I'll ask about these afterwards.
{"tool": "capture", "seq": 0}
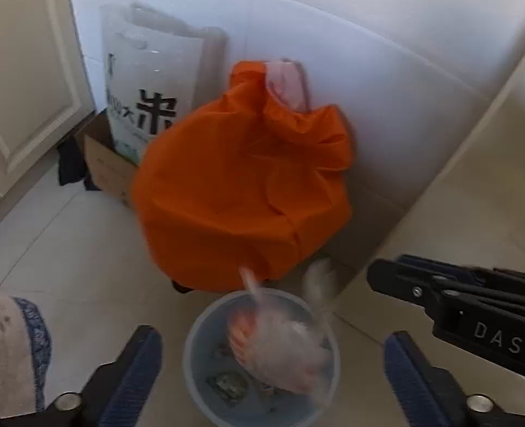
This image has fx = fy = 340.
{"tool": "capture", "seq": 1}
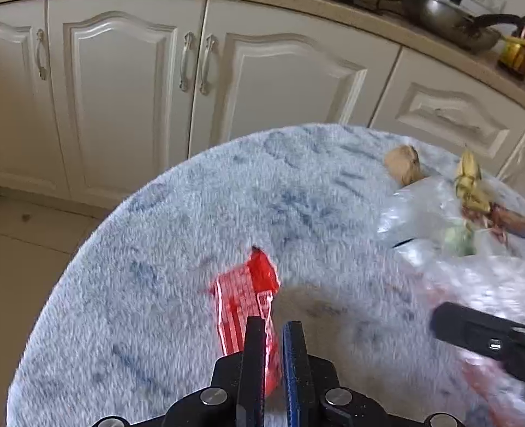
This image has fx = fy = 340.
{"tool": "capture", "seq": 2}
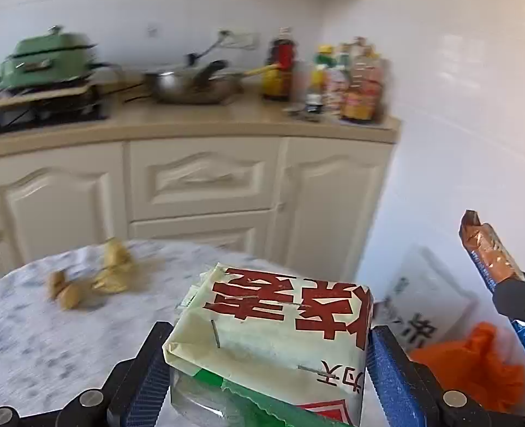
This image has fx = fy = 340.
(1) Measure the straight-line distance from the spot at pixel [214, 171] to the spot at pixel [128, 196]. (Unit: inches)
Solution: 8.5 inches
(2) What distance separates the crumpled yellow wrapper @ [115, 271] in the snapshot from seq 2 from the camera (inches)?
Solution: 13.3 inches
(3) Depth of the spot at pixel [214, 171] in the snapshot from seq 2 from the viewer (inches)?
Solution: 32.5 inches
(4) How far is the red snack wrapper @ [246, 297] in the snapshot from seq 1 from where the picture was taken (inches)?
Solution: 5.6 inches
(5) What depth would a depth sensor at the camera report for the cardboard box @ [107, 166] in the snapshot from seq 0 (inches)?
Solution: 32.8 inches
